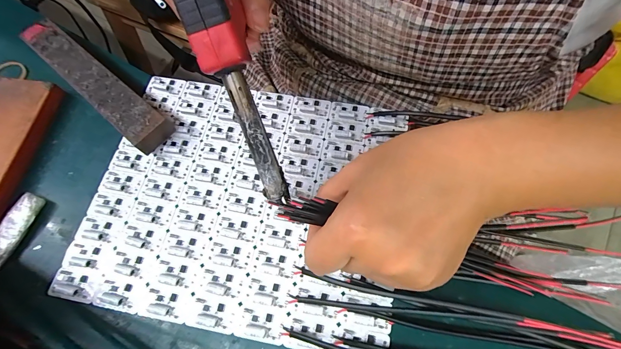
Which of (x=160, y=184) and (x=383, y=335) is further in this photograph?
(x=160, y=184)

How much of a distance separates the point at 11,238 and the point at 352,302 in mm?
259

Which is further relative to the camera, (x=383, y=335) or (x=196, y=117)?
(x=196, y=117)

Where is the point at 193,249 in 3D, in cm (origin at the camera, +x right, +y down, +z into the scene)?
(-8.8, 5.6, 23.2)

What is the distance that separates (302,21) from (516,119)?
18.9 cm

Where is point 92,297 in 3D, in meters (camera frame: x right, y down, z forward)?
(-0.156, 0.088, 0.223)

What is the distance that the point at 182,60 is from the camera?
0.65 metres

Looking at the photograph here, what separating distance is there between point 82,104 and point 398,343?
0.33m

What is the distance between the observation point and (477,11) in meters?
0.17

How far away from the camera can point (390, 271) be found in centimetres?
15.0

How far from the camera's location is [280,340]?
20.7cm

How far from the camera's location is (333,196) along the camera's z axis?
195 mm

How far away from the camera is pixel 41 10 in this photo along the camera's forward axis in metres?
0.49

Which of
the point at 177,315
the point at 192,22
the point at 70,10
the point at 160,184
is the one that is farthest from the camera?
the point at 70,10

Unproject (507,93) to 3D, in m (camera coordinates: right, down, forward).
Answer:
(0.181, -0.075, 0.269)

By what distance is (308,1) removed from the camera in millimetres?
241

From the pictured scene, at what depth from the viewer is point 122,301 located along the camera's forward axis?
0.22 m

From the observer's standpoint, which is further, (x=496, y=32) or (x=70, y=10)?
(x=70, y=10)

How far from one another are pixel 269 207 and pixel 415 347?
0.14 meters

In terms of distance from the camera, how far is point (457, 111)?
0.28 m

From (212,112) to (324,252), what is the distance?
178 mm

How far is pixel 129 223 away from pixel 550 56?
0.33m

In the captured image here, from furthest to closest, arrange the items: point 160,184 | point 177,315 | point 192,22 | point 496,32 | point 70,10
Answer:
point 70,10, point 160,184, point 177,315, point 496,32, point 192,22
